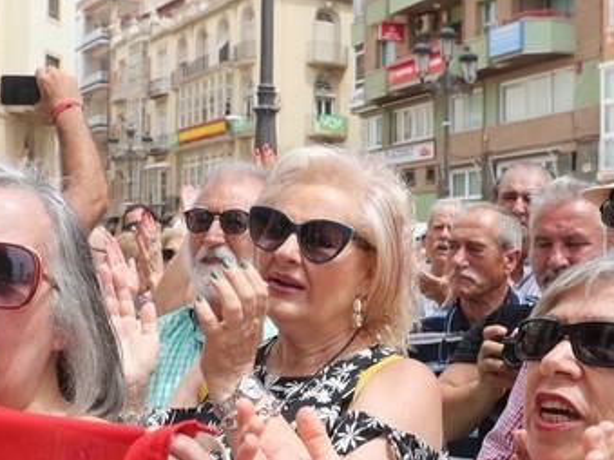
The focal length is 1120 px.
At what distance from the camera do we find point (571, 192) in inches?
178

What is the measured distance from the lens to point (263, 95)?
1072 cm

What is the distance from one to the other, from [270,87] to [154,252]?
420 cm

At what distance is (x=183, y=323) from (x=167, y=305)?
2.97ft

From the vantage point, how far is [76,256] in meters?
2.30

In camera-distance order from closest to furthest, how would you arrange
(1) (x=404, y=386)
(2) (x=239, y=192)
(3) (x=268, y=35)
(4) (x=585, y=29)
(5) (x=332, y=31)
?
(1) (x=404, y=386)
(2) (x=239, y=192)
(3) (x=268, y=35)
(4) (x=585, y=29)
(5) (x=332, y=31)

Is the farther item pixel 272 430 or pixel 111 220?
pixel 111 220

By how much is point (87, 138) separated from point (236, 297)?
4.76 ft

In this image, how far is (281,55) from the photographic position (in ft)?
185

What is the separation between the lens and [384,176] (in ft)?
9.74

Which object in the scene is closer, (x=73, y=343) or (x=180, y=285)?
(x=73, y=343)

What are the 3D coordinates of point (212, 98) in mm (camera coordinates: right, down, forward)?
(-5213, -7256, 61946)

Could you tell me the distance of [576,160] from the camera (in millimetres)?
27479

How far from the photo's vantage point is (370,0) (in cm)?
3702

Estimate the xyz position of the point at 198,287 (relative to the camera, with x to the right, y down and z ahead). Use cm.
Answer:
(-39, 20, 400)

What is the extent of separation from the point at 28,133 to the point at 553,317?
129 ft

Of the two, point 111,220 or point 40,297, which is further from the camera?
point 111,220

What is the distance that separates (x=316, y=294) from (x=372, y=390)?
382mm

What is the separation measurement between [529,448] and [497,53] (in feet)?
91.0

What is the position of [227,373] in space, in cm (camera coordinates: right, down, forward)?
(-17, 31, 240)

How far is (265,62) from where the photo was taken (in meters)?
10.8

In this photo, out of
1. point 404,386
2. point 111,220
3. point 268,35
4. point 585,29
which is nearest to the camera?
point 404,386

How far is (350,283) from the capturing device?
9.11ft
